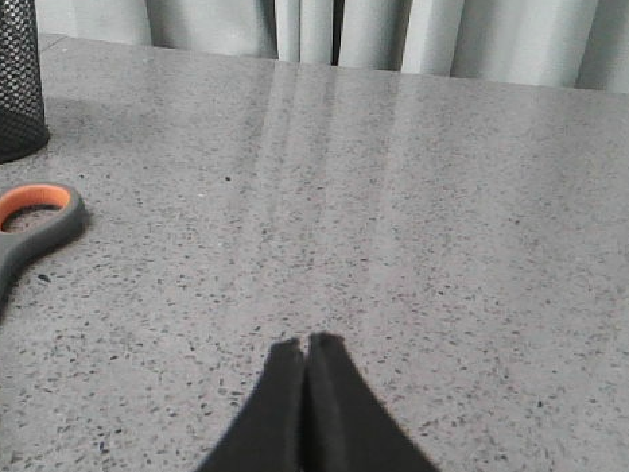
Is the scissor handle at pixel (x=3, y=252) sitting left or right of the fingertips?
left
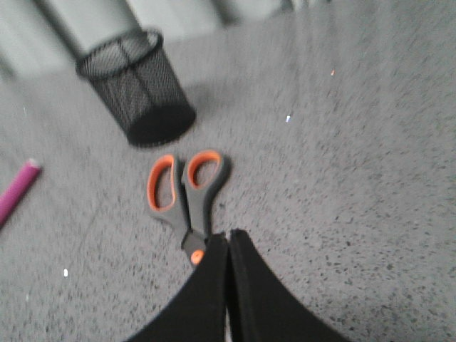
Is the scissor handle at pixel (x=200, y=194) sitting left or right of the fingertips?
left
